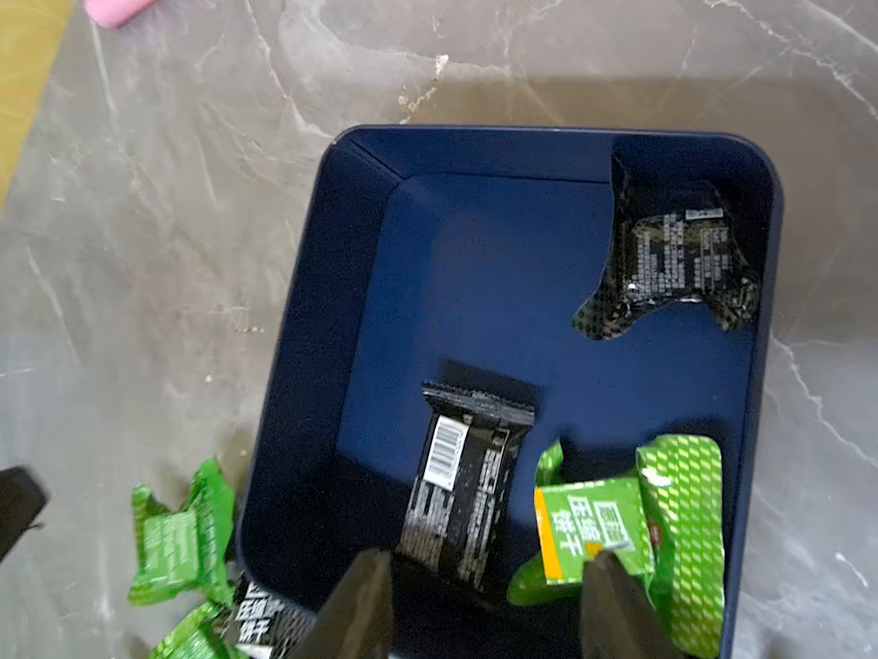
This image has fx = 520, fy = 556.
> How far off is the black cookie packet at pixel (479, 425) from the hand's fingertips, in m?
roughly 0.137 m
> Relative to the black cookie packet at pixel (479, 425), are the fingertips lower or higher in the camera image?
lower
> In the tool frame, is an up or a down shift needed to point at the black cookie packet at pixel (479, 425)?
down
